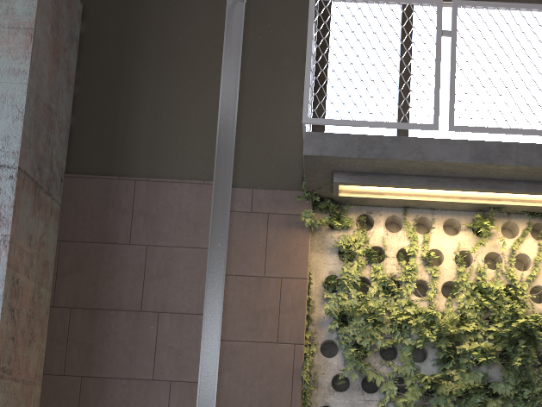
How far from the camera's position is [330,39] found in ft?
21.3

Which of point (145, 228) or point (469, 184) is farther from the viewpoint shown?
point (145, 228)

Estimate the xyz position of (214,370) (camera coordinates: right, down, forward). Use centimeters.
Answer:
(-18, 53, 239)

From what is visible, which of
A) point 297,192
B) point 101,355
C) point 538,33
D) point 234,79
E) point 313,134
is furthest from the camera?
point 538,33

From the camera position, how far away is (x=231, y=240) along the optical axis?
5860mm

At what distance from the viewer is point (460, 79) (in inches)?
249

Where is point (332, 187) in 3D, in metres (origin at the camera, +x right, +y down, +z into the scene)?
(0.45, -0.11, 5.67)

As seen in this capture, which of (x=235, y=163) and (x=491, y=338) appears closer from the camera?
(x=491, y=338)

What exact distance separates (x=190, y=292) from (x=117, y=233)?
2.35 ft

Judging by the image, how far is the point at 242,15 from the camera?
2.75m

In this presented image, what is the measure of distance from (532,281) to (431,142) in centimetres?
153

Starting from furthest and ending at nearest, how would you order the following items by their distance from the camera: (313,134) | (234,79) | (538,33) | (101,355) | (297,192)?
(538,33), (297,192), (101,355), (313,134), (234,79)

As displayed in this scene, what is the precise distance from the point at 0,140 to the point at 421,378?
3.30m

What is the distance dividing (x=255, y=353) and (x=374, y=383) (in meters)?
0.99

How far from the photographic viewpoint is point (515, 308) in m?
5.59

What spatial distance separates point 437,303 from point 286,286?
117cm

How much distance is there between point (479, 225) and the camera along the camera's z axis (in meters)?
5.73

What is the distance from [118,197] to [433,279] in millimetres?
2482

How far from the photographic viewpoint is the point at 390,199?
5823 millimetres

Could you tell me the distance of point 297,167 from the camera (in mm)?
6021

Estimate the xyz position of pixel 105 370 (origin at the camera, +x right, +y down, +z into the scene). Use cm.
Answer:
(-121, 121, 549)

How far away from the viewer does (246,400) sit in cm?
547

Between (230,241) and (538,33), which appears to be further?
(538,33)
